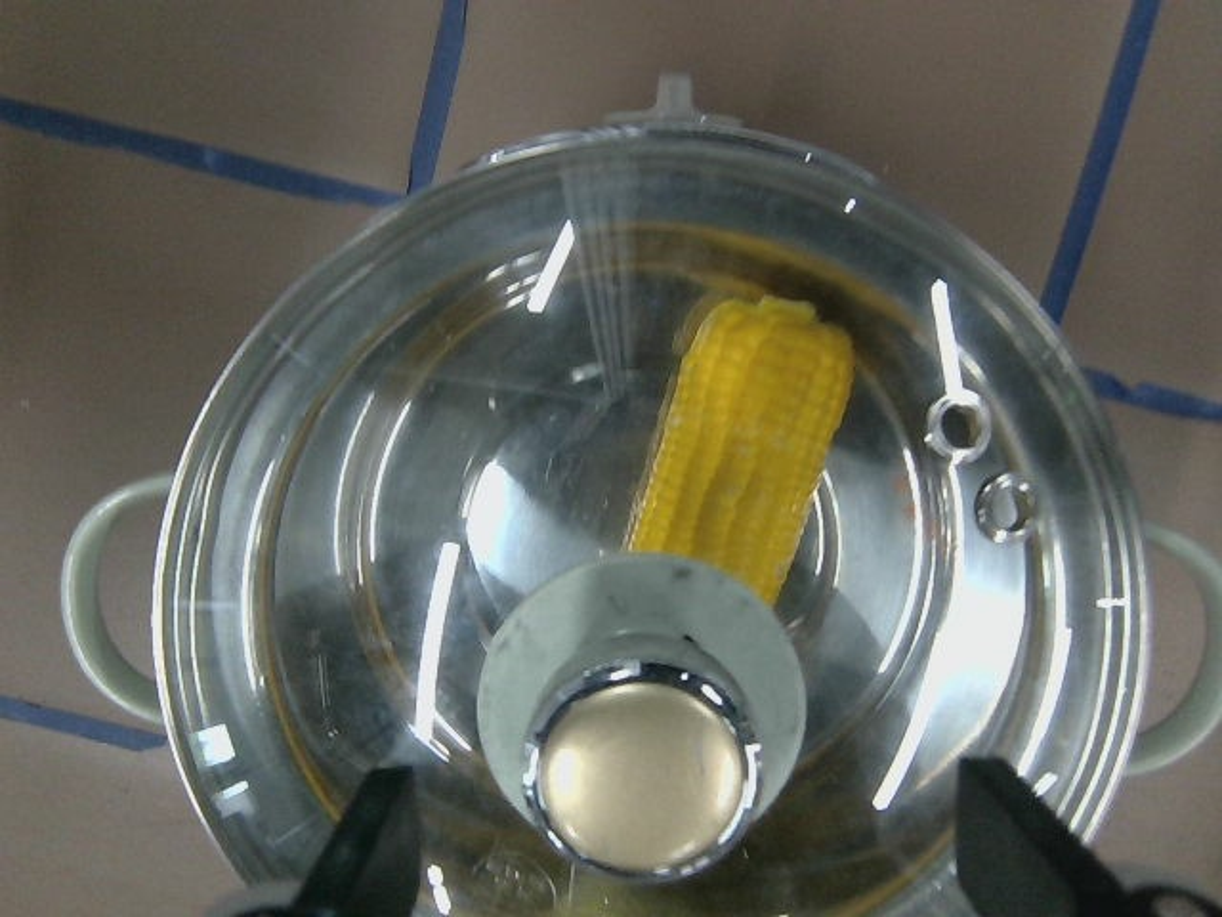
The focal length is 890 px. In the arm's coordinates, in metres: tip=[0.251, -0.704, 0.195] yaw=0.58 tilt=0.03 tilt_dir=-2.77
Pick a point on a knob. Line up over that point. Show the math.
Knob: pixel (640, 776)
Going straight down, the gripper lands at: (680, 778)
Offset right in the picture ≈ -0.007 m
Offset up in the picture ≈ 0.001 m
Picture right, in the arm's axes = (cos(yaw), sin(yaw)) = (cos(0.58), sin(0.58)) = (0.836, 0.548)
Picture up, in the arm's axes = (-sin(yaw), cos(yaw)) = (-0.548, 0.836)
Move = offset right × picture right + offset up × picture up = -0.007 × (0.836, 0.548) + 0.001 × (-0.548, 0.836) = (-0.006, -0.003) m
Target = tip + move = (0.251, -0.704) + (-0.006, -0.003) = (0.245, -0.707) m
Distance to move = √((-0.006)² + (-0.003)²) = 0.007 m
Lined up already (within 0.02 m)? 0.007 < 0.02, so yes
